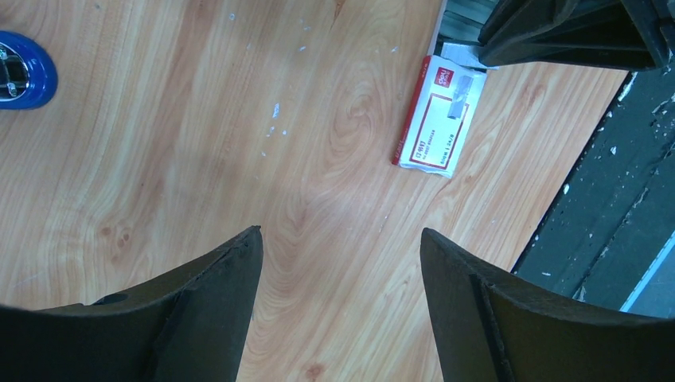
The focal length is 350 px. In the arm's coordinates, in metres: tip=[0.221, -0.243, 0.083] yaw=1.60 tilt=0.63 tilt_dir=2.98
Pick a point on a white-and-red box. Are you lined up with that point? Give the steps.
White-and-red box: pixel (448, 89)
Where the gripper would land if it went straight down: (323, 189)
Offset right in the picture ≈ 0.073 m
Offset up in the picture ≈ 0.063 m
Picture right, in the arm's axes = (cos(yaw), sin(yaw)) = (cos(1.60), sin(1.60)) = (-0.029, 1.000)
Picture up, in the arm's axes = (-sin(yaw), cos(yaw)) = (-1.000, -0.029)
Move = offset right × picture right + offset up × picture up = 0.073 × (-0.029, 1.000) + 0.063 × (-1.000, -0.029) = (-0.065, 0.071) m
Goal = tip + move = (0.221, -0.243) + (-0.065, 0.071) = (0.156, -0.172) m
Length of the move = √((-0.065)² + 0.071²) = 0.096 m
Lined up (within 0.02 m)? 0.096 ≥ 0.02, so no
